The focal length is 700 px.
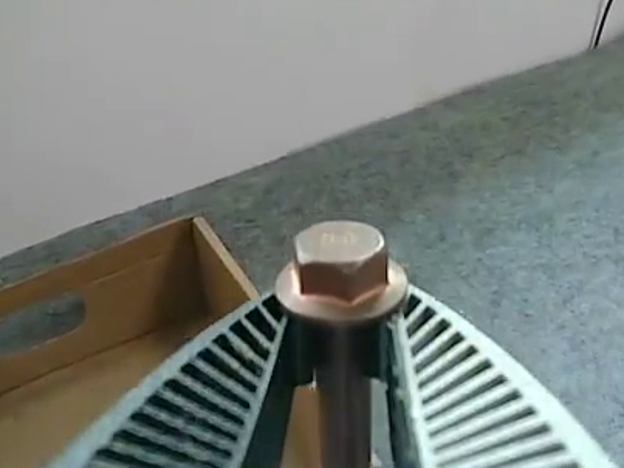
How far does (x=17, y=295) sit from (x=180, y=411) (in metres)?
0.28

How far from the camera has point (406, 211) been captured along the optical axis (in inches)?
17.87

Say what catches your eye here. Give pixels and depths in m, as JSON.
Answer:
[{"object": "copper bolt", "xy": [342, 352], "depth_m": 0.111}]

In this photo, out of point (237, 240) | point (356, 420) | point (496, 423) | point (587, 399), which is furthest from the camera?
point (237, 240)

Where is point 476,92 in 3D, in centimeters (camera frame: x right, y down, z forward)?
(13.7, -11.8, 57.5)

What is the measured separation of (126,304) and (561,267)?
24.9cm

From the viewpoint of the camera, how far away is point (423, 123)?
1.770ft

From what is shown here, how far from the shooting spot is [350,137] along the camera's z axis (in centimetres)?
52.7

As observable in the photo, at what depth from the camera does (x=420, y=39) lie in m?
0.52

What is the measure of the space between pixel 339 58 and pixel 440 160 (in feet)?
0.34

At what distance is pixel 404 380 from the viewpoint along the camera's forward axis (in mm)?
96

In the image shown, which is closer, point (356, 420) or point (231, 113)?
point (356, 420)

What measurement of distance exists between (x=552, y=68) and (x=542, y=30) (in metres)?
0.04

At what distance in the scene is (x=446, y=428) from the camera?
8.8cm

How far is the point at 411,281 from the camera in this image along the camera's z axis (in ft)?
1.33

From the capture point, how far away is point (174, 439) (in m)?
0.09

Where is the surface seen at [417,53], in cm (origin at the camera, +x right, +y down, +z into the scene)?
(8.1, -13.9, 53.1)

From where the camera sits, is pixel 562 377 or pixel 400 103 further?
pixel 400 103
